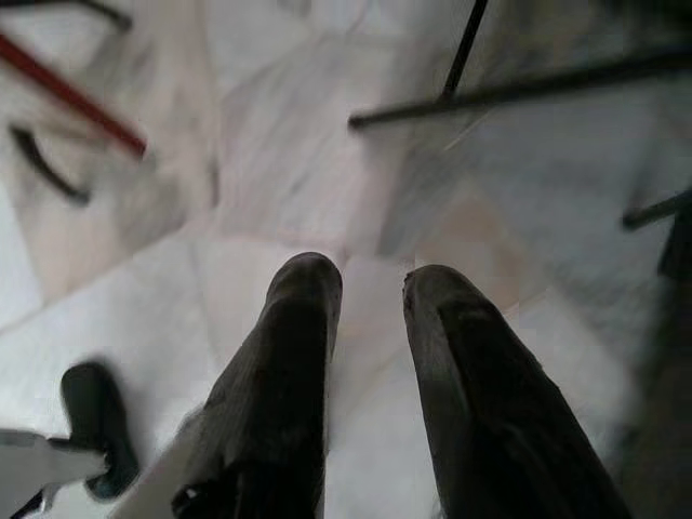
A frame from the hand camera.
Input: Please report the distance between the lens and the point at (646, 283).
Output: 0.640 m
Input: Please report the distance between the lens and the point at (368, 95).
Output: 0.641 m
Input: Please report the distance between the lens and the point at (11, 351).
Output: 0.629 m
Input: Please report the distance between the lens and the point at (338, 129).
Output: 0.636 m
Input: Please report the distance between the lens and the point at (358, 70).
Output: 0.633 m
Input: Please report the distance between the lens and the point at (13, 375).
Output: 0.629 m
